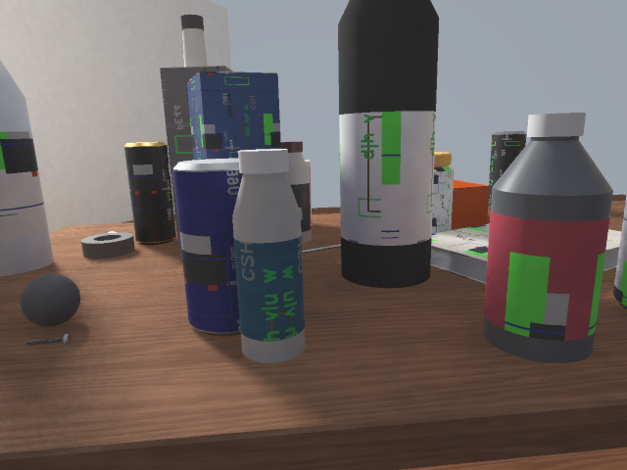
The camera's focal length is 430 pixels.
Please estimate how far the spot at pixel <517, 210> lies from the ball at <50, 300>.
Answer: The actual distance between the spot at pixel <517, 210> and the ball at <50, 300> is close to 324 mm.
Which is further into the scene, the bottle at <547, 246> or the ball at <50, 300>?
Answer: Between the ball at <50, 300> and the bottle at <547, 246>, the one that lies farther from the camera is the ball.
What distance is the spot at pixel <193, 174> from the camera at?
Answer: The distance from the camera to the spot at pixel <193, 174> comes out to 281 mm.
